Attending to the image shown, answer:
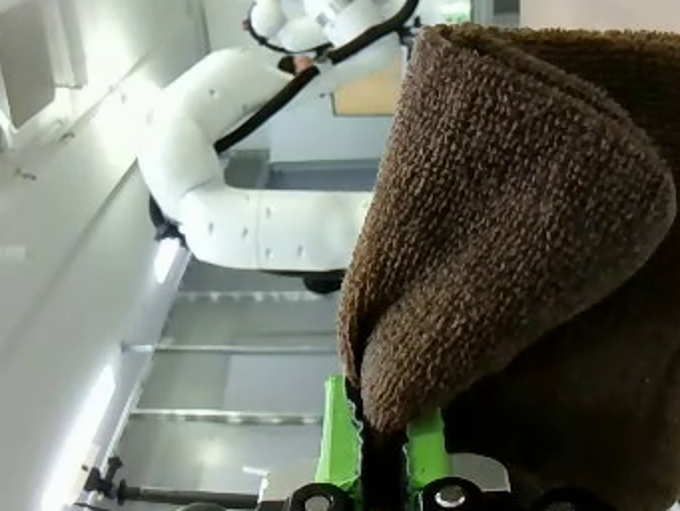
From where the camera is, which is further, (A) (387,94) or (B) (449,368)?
(A) (387,94)

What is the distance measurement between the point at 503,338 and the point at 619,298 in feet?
0.077

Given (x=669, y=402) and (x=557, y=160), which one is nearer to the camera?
(x=557, y=160)

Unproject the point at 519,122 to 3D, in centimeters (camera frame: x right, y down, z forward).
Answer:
(2.8, -2.0, 10.7)

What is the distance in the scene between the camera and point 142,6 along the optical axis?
4.461 metres

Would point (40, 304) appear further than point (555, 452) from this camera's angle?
Yes

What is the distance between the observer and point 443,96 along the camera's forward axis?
0.113 meters

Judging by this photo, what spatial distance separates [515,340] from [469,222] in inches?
0.81

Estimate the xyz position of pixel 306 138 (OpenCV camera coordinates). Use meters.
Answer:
(-0.274, -0.972, 6.023)

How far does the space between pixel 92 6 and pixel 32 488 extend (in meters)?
2.505

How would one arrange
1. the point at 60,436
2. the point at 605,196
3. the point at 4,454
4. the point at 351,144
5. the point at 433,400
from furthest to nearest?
the point at 351,144, the point at 60,436, the point at 4,454, the point at 433,400, the point at 605,196

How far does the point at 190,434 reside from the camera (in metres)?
3.808

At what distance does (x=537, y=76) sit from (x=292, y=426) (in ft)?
12.832

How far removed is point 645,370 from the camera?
0.127 metres

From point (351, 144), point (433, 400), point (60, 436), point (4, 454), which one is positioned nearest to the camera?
point (433, 400)

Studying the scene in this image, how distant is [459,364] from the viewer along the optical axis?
120 mm

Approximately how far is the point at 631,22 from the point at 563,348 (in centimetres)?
55.2

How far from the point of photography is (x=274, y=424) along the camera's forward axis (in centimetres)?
390.0

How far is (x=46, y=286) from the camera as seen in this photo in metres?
3.099

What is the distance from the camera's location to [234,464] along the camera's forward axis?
3650mm

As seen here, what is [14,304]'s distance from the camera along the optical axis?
2.806 metres

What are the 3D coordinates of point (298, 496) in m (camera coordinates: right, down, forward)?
(-0.005, 0.036, 0.104)
